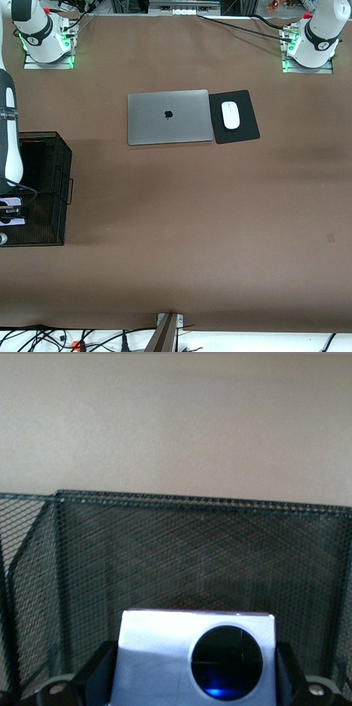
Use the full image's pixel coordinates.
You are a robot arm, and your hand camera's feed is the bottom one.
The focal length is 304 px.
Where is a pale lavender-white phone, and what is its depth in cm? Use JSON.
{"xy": [195, 671], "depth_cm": 13.6}
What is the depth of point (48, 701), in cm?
10.3
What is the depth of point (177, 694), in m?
0.134
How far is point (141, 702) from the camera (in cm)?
13.3
